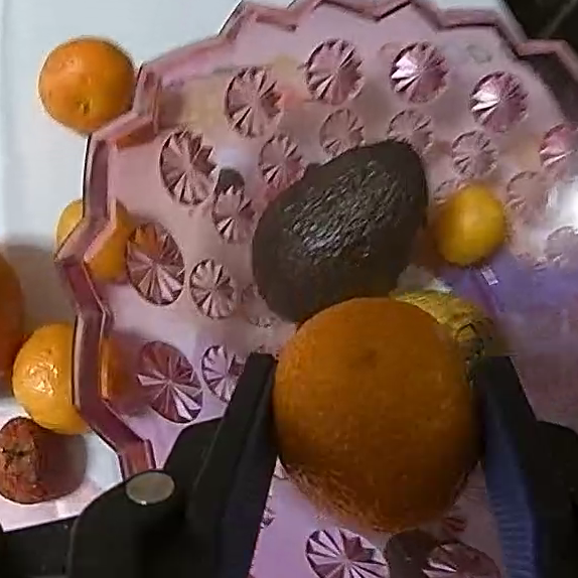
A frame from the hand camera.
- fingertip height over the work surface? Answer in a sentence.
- I'd estimate 0.127 m.
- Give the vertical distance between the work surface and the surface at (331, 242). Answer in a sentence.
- It's 0.062 m up.
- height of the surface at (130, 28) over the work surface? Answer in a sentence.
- Its height is 0.000 m.
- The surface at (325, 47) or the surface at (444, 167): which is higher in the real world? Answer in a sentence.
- It's the surface at (325, 47).
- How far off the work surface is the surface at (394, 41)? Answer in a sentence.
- Its height is 0.054 m.
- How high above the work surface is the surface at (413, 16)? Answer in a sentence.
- Its height is 0.065 m.
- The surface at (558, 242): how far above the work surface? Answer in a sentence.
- Its height is 0.019 m.
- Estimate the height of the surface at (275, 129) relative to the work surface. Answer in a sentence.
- It's 0.034 m up.
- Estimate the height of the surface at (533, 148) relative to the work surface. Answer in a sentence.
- Its height is 0.036 m.
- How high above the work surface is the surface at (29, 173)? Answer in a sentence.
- Its height is 0.000 m.
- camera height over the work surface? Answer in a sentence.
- The camera is at 0.252 m.
